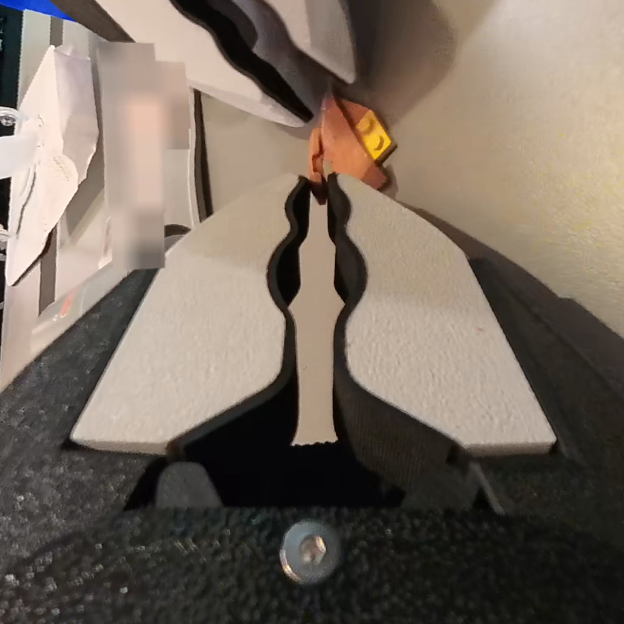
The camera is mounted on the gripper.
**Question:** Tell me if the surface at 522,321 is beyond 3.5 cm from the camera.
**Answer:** yes

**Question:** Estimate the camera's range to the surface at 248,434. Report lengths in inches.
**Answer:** 2.9 in

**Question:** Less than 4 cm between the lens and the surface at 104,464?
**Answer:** no

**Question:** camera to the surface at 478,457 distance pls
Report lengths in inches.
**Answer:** 2.6 in

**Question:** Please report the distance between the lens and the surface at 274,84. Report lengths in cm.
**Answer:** 15.3 cm

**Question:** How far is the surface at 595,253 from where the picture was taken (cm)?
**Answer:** 10.6 cm

